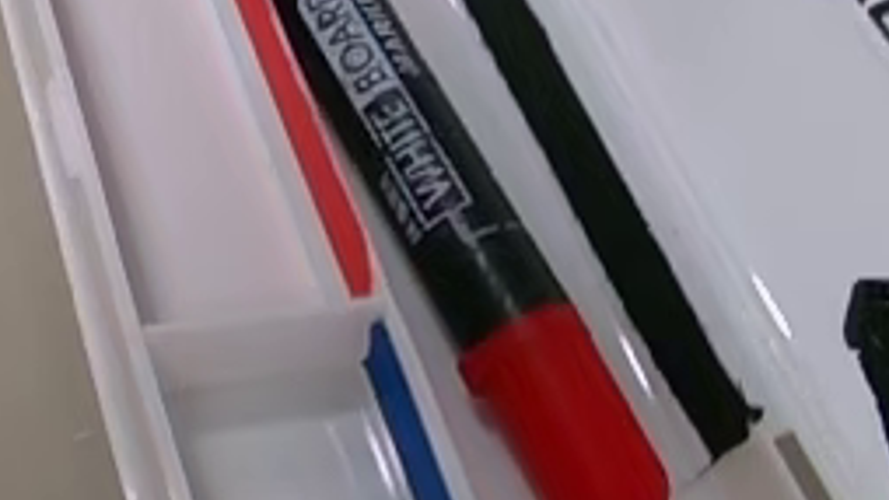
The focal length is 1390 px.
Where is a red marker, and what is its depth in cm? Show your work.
Location: (533, 368)
Opposite edges: (404, 246), (497, 190)
Apparent span = sqrt((497 - 404)^2 + (246 - 190)^2) = 109 px
True span ≈ 1.6 cm
Distance = focal length * true span / apparent span = 1390 * 1.6 / 109 = 20.4 cm
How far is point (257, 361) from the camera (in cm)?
19.9
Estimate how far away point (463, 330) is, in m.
0.201
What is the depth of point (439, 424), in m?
0.186
